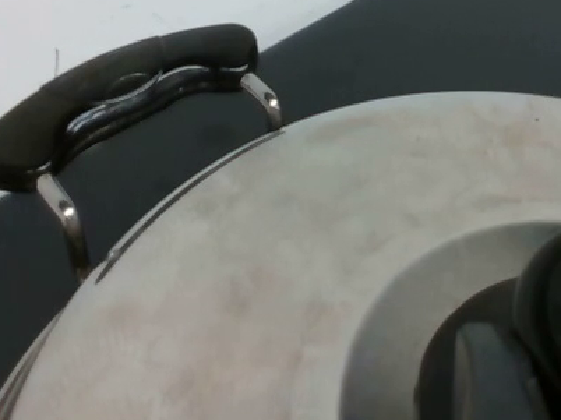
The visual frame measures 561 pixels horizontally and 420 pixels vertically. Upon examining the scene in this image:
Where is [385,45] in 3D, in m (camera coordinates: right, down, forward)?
(0.062, -0.097, 0.493)

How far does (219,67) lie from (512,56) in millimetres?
331

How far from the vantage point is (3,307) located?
0.371 metres

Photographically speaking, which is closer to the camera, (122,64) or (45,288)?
(122,64)

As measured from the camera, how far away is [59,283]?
38.0 cm

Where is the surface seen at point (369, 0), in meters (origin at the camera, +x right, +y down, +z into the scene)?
(0.056, -0.132, 0.525)

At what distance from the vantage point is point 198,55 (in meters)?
0.190

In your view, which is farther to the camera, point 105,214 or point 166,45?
point 105,214

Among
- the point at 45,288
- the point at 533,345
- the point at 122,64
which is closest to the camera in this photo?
the point at 533,345

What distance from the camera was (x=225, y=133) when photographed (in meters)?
0.446

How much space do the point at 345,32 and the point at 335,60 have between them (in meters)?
0.030

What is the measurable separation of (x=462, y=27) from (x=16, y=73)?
10.45 inches

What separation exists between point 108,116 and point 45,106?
13 mm

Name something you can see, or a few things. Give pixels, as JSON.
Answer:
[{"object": "lid", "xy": [293, 295]}]

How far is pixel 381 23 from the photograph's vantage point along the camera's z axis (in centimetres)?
50.9

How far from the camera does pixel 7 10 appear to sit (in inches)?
13.88

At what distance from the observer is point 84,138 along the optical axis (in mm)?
177

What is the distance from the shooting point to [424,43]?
0.493m
